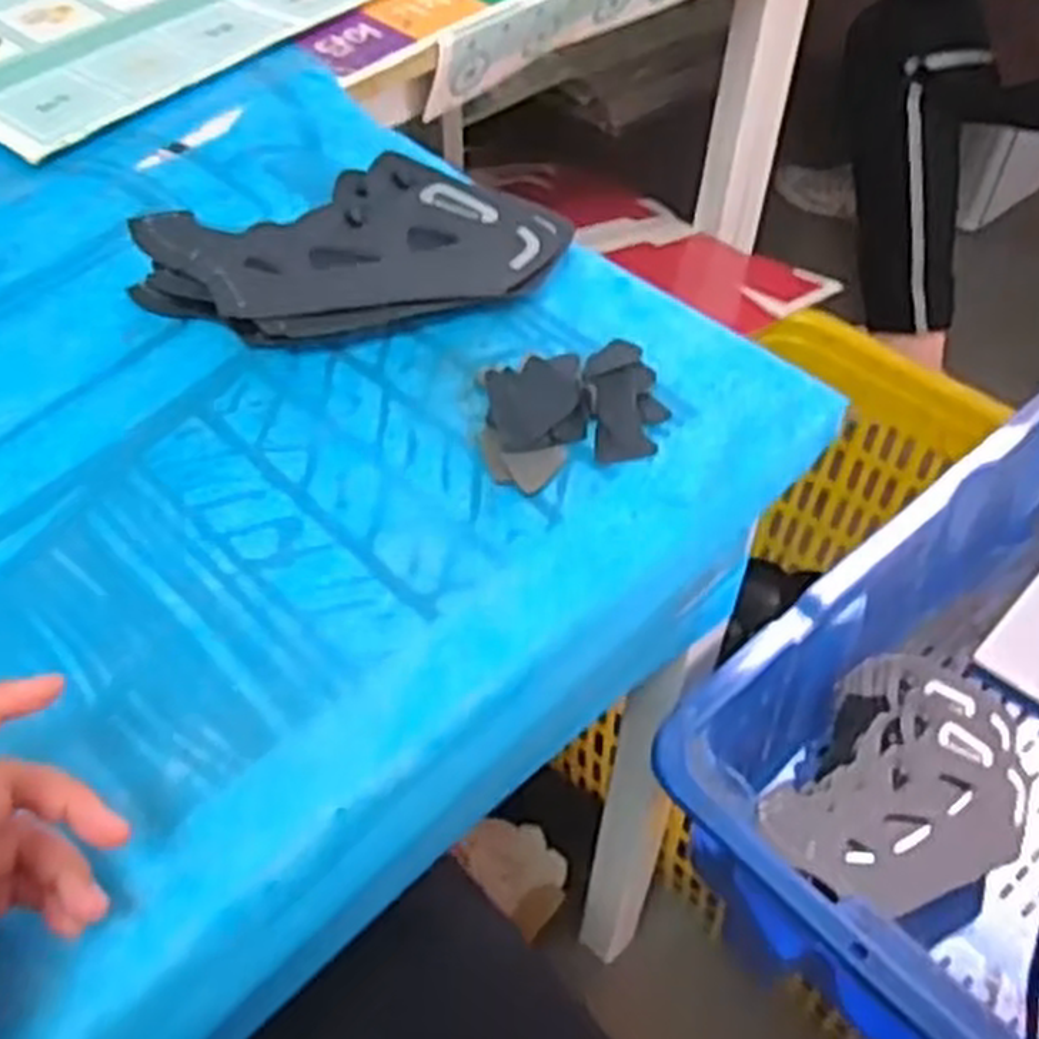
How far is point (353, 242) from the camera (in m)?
0.57
